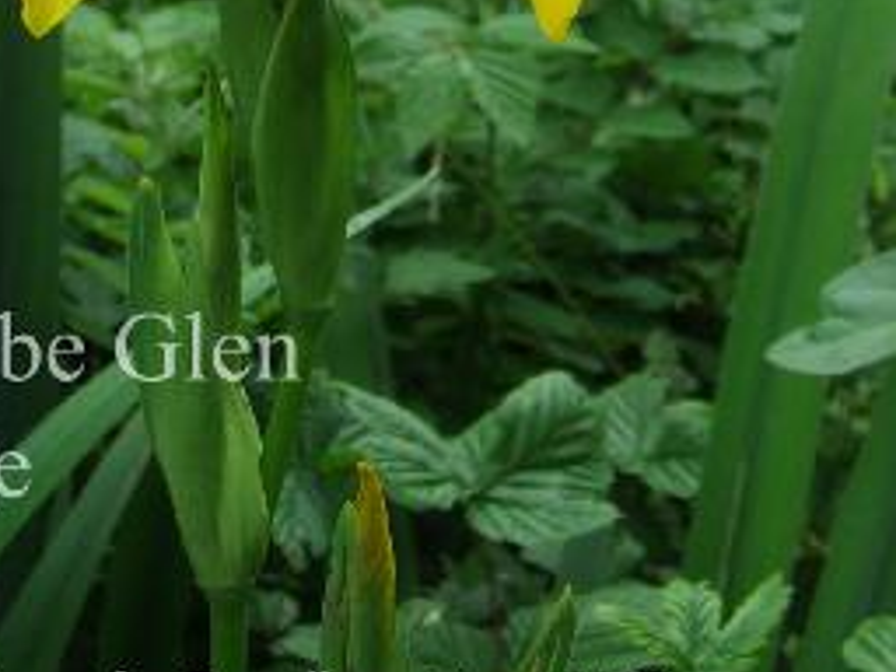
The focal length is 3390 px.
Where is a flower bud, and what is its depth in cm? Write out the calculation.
Position in the image: (197, 421)
Edge pixels: (141, 187), (239, 586)
Apparent size = √((239 - 141)² + (586 - 187)²) = 411 px
True size ≈ 5.7 cm
Depth = focal length · true size / apparent size = 3390 · 5.7 / 411 = 47.0 cm
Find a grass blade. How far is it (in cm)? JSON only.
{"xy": [19, 162], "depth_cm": 60.8}
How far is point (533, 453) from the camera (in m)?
0.555
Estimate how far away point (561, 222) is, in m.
0.740
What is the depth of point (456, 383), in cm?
73.2
